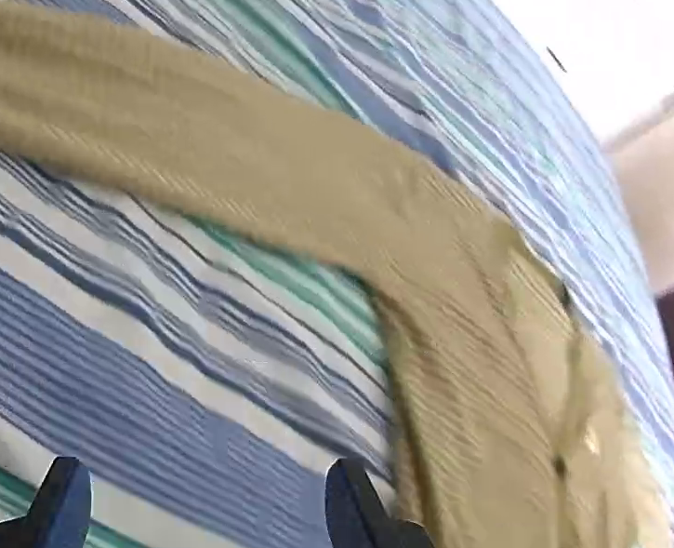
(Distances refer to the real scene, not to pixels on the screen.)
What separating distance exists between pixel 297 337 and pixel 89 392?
110 mm

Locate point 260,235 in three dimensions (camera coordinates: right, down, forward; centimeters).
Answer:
(-3.6, -1.8, 26.8)

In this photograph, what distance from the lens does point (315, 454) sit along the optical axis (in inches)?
9.00

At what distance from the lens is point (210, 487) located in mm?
182

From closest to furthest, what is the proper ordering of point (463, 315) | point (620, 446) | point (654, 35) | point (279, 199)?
point (279, 199), point (463, 315), point (620, 446), point (654, 35)

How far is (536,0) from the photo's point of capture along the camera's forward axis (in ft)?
6.915

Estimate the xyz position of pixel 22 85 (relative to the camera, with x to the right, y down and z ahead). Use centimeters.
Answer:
(-12.4, -8.1, 20.1)

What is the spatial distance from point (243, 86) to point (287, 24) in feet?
0.409

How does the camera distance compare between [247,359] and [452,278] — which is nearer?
[247,359]

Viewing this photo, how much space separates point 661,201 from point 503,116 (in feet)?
9.065

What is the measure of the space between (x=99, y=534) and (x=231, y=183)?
0.174m

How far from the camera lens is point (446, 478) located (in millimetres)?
282

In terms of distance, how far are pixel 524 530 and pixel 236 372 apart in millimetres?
237

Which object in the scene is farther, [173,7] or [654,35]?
[654,35]

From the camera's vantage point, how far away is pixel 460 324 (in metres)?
0.386

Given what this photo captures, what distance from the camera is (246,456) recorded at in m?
0.201

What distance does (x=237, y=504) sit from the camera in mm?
187

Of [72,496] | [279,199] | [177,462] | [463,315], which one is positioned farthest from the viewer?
[463,315]

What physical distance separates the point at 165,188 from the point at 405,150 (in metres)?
0.264

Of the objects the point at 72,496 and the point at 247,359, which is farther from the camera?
the point at 247,359

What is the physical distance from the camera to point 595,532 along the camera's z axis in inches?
16.71

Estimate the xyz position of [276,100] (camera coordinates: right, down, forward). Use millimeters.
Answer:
(-34, -106, 339)

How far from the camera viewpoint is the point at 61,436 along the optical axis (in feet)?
0.492
